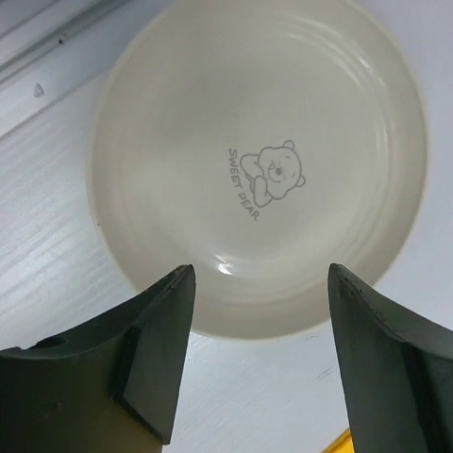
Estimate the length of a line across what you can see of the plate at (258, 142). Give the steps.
Physical size ≈ 22.5 cm
Edges: (88, 169), (426, 169)
Size in pixels = 426 - 88 = 338 px
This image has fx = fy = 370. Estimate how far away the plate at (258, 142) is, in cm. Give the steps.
Depth = focal length · physical size / size in pixels = 370 · 22.5 / 338 = 24.6 cm
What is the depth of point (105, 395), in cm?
6.7
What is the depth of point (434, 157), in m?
0.272
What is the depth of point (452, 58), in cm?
25.6
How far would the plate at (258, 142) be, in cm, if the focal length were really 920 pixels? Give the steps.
Depth = focal length · physical size / size in pixels = 920 · 22.5 / 338 = 61.2 cm
